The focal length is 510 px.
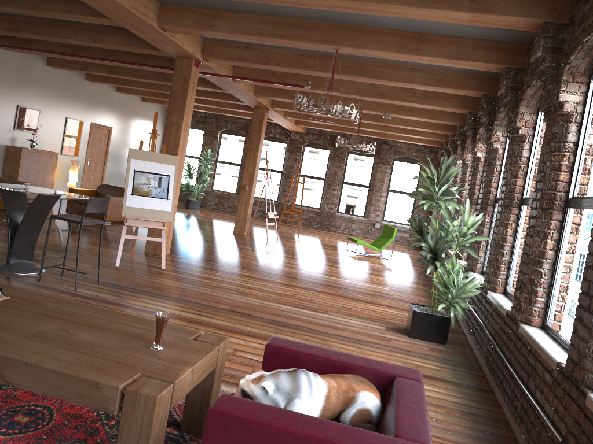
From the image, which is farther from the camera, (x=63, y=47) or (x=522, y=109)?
(x=63, y=47)

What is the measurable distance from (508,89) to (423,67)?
5.90ft

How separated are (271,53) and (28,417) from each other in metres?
5.98

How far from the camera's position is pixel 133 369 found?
2.30 metres

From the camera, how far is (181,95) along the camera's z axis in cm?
787

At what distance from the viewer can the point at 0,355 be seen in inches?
87.4

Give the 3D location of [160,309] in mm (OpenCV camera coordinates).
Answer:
(-1365, 1120, 5155)

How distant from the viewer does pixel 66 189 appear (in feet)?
43.0

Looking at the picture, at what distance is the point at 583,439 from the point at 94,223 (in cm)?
471

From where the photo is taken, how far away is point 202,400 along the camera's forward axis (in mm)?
2836

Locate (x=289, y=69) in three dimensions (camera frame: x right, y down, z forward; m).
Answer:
(-0.11, -1.92, 7.64)

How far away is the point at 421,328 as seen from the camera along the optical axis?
223 inches

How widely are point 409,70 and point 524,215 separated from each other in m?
2.87

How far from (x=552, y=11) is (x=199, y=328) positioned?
4075 millimetres

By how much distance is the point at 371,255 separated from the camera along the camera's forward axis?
1266 cm

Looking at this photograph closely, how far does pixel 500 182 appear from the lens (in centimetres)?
683

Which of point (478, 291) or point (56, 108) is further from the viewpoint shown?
point (56, 108)

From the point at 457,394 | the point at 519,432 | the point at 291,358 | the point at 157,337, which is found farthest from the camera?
the point at 457,394

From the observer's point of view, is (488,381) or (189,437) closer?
(189,437)

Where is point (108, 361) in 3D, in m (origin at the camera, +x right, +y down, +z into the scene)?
(-0.86, 0.75, 2.34)

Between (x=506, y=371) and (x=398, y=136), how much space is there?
35.2ft

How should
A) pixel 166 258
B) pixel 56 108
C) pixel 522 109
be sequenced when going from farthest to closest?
1. pixel 56 108
2. pixel 166 258
3. pixel 522 109

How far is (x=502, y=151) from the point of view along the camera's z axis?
6859 millimetres
